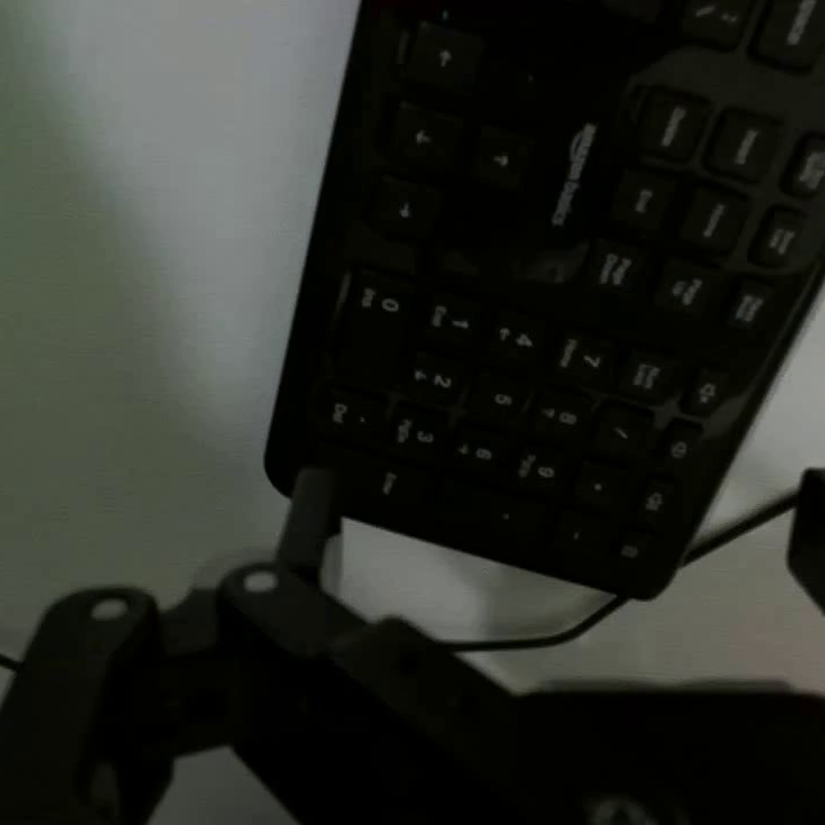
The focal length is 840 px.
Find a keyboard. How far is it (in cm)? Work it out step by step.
Location: (610, 156)
Edge pixels: (322, 184), (812, 302)
Size in the image = sqrt((812 - 322)**2 + (302 - 184)**2) = 504 px
Physical size ~ 13.6 cm
Depth = focal length * physical size / size in the image = 840 * 13.6 / 504 = 22.7 cm
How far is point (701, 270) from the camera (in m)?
0.223
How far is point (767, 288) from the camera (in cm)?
22.4
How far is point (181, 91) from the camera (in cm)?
22.7
